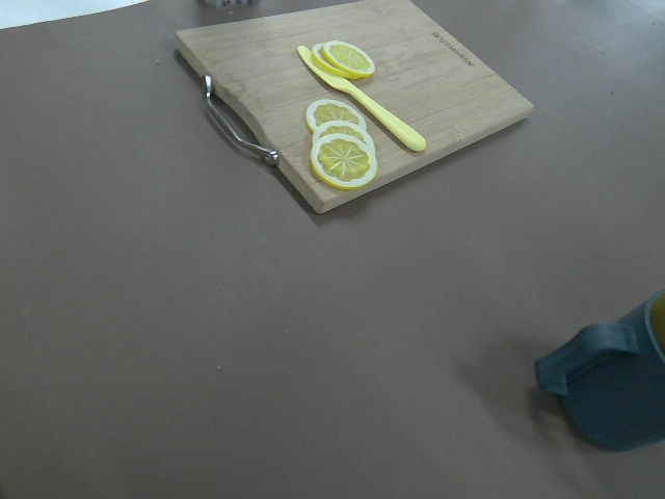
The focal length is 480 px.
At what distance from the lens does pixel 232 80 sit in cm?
44.6

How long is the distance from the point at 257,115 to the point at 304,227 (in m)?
0.115

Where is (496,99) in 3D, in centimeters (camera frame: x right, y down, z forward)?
(18.6, -17.4, 55.0)

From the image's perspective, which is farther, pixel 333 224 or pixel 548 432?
pixel 333 224

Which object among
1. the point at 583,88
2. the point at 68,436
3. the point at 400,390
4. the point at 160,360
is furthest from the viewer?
the point at 583,88

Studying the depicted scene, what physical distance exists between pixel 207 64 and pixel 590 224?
408 mm

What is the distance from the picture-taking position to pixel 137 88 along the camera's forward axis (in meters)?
0.431

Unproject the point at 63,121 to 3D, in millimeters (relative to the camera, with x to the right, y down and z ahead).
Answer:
(-216, -105, 387)

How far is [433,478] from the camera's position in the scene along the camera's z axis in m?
0.300

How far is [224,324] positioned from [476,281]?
0.211m

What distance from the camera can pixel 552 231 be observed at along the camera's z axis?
18.45 inches

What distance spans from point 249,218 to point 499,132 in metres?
0.319

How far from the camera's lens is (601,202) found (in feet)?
1.703

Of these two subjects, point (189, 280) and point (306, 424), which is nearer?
point (306, 424)

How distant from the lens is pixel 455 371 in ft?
1.145

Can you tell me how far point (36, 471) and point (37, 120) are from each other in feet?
0.877

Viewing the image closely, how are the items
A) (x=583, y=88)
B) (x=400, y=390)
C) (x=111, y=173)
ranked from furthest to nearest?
(x=583, y=88), (x=111, y=173), (x=400, y=390)

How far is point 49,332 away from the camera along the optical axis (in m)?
0.290

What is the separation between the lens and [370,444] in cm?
30.2

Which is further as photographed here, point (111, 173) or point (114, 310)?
point (111, 173)

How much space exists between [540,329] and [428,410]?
13.2 cm

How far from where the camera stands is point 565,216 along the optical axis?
1.599 ft

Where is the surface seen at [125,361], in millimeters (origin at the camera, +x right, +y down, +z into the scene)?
(-125, 66, 292)
